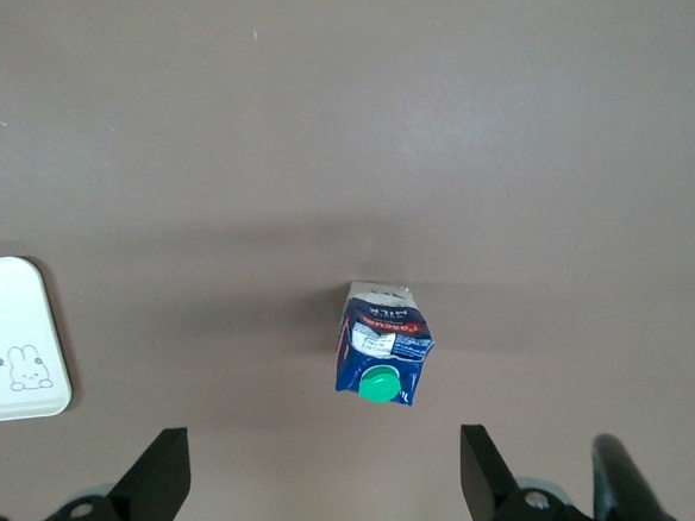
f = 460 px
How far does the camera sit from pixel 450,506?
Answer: Estimated at 62.0 centimetres.
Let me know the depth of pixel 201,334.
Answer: Somewhere near 59.9 centimetres.
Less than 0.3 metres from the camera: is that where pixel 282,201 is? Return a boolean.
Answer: false
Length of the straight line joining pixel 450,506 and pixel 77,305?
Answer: The distance is about 56.7 centimetres.
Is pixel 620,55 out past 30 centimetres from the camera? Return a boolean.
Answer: true
